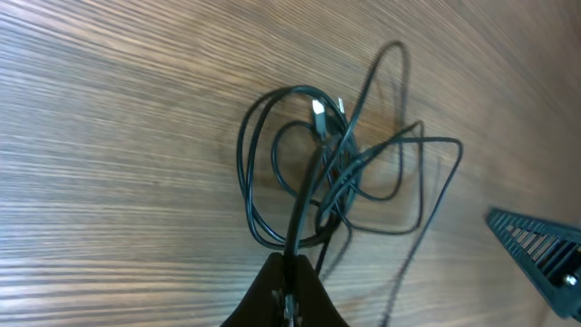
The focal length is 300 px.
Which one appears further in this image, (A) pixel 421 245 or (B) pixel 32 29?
(A) pixel 421 245

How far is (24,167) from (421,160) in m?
0.333

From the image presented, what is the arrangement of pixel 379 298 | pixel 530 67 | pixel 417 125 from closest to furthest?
1. pixel 417 125
2. pixel 379 298
3. pixel 530 67

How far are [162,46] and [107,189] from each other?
90 millimetres

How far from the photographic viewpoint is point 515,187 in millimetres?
470

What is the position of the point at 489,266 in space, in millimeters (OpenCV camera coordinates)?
(332, 171, 487)

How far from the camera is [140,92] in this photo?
0.171 meters

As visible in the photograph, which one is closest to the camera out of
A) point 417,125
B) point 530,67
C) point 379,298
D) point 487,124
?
point 417,125

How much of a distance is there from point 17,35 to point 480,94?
427mm

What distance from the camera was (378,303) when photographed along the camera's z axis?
34.4 centimetres

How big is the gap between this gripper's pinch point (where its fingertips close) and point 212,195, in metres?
0.126

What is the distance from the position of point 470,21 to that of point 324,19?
200 millimetres

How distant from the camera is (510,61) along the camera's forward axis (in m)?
0.381

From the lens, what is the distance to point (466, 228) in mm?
413

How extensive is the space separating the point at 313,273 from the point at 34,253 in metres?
0.171

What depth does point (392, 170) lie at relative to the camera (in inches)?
11.95

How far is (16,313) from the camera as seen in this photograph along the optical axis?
0.164 metres

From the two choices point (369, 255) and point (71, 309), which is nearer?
point (71, 309)

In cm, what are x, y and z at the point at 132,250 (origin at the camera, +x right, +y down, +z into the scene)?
(-10.2, 5.5, 18.8)

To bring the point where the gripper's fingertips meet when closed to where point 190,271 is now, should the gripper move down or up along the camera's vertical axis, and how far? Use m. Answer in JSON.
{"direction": "down", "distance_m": 0.043}

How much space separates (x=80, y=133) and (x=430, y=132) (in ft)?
1.038

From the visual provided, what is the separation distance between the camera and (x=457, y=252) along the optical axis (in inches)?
16.45

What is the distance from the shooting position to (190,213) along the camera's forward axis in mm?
203

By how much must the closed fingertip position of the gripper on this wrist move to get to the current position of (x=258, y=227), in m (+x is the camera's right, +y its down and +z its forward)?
(-0.025, 0.016, 0.139)

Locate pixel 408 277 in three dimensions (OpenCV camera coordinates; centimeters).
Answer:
(14.5, 14.0, 36.4)

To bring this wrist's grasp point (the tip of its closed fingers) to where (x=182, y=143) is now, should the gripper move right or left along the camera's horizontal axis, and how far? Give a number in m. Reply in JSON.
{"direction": "left", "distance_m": 0.069}
